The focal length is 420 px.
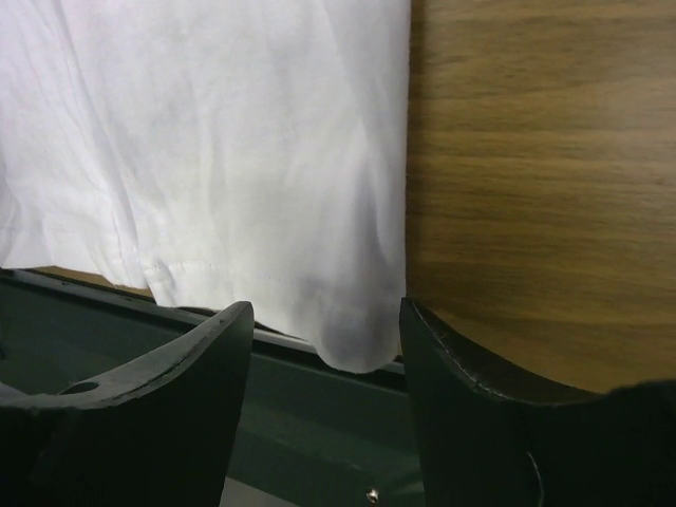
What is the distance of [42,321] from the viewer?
300 millimetres

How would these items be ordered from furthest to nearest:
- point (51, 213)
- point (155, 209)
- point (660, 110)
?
point (51, 213) > point (155, 209) > point (660, 110)

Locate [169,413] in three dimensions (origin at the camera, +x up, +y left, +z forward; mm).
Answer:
(-30, 32, 78)

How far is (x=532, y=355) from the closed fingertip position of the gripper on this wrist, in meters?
0.077

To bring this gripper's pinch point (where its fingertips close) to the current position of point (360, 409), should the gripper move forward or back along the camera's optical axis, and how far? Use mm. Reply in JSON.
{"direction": "forward", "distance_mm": 53}

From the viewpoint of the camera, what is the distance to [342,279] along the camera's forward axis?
5.89 inches

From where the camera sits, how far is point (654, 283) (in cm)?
12.2

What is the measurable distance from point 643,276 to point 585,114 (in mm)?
52

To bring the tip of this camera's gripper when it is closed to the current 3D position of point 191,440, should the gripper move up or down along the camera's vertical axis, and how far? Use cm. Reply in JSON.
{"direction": "down", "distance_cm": 2.1}

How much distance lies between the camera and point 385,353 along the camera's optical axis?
0.526ft

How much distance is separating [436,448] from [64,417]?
0.076 meters

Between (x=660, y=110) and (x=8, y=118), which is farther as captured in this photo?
(x=8, y=118)

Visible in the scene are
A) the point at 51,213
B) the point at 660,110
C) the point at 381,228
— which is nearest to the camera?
the point at 660,110

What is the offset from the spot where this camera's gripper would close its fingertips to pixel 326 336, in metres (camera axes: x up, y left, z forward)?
(-0.012, 0.000, 0.013)

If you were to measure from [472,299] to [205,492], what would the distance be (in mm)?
103

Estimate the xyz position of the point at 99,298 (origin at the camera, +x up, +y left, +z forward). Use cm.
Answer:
(-2.6, 15.0, 25.8)

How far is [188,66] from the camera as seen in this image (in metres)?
0.144

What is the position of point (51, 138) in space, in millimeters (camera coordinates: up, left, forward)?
(54, 134, 191)

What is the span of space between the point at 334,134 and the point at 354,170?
13 millimetres

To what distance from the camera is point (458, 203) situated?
13.5 cm

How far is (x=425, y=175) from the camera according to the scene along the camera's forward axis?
13.5 centimetres

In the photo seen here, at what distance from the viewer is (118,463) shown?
0.202 feet

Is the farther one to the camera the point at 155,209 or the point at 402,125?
the point at 155,209

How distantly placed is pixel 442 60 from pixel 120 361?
26.9 cm

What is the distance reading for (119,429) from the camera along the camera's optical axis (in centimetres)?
6.1

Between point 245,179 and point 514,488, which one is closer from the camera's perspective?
point 514,488

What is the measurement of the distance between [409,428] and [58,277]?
0.232 m
